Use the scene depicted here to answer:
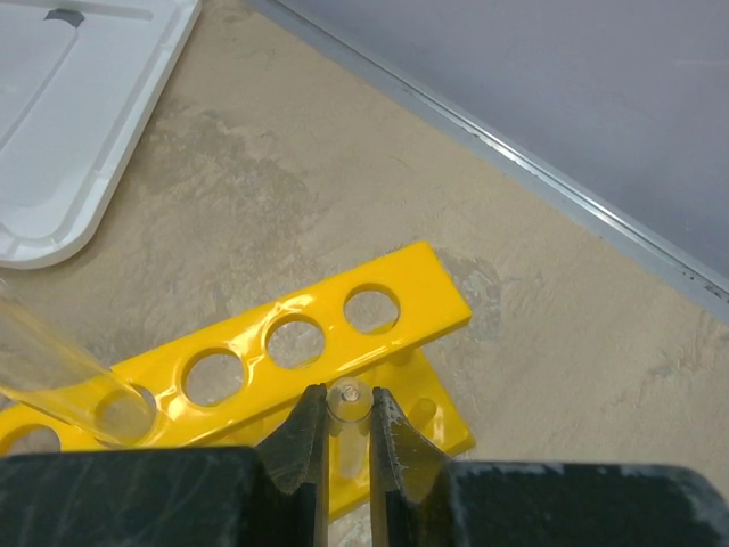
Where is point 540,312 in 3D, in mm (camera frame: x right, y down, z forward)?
(106, 24, 298)

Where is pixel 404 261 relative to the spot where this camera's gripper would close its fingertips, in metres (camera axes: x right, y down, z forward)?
(0.020, -0.043, 0.053)

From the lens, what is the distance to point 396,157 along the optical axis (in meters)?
0.354

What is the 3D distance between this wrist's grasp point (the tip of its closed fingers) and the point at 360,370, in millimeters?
34

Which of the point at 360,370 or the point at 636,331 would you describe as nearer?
the point at 360,370

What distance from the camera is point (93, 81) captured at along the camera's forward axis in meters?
0.361

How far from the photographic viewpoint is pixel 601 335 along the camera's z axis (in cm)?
29.3

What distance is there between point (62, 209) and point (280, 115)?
161mm

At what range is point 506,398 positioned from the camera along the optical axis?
0.270m

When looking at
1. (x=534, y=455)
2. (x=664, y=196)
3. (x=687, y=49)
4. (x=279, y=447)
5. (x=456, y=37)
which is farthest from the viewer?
(x=456, y=37)

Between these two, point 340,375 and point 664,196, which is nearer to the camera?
point 340,375

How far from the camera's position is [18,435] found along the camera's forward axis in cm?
16.2

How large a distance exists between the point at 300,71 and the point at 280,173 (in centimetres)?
10.7

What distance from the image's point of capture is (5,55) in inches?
14.65

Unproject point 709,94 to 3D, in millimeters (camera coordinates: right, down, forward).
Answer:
(205, -107, 294)

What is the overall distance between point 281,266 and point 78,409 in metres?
0.183

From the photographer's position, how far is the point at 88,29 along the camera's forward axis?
39.4 cm

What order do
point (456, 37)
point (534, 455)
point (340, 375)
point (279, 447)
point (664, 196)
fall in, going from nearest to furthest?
point (279, 447) < point (340, 375) < point (534, 455) < point (664, 196) < point (456, 37)

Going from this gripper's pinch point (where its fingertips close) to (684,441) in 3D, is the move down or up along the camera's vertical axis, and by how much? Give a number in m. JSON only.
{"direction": "down", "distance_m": 0.053}

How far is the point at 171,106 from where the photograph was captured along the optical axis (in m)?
0.366

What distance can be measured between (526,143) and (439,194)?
11.8 cm

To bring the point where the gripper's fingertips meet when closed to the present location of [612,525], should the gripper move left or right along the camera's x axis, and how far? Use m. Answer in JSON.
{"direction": "right", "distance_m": 0.019}

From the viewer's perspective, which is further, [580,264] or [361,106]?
[361,106]

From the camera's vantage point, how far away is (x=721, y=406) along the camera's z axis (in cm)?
27.5

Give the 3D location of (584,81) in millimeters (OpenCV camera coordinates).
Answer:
(152, -132, 341)

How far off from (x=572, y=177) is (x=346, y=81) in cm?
19.4

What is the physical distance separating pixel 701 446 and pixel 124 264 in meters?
0.343
